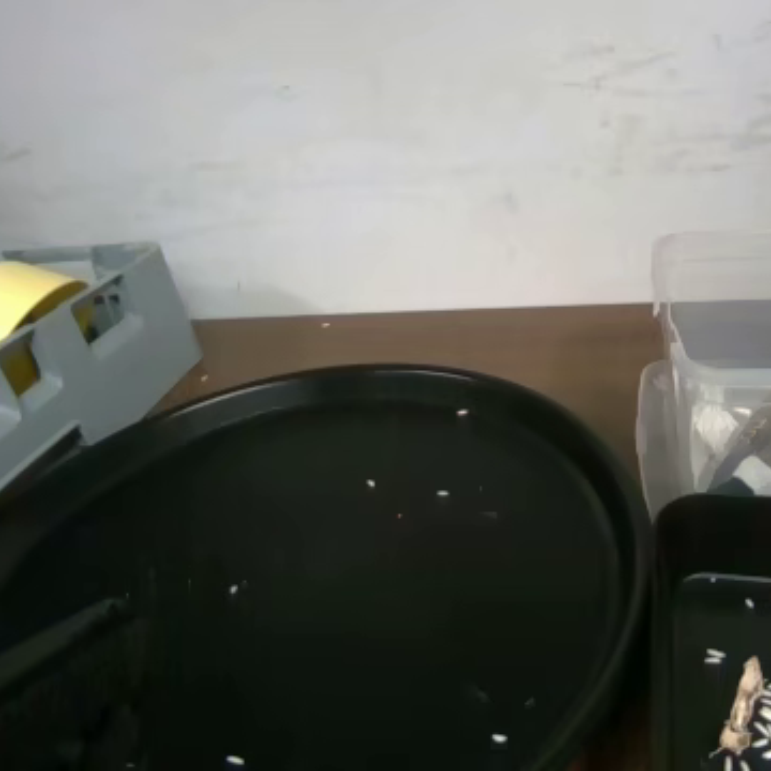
Q1. what sideways move puts the gripper in line with the black tray @ x=746, y=547?
a) right by 124 millimetres b) left by 124 millimetres
A1. a

Q2. How much further along its pointing direction must the tool tip go to reach the level of the black tray @ x=746, y=547?
a) 272 millimetres b) 185 millimetres
A2. b

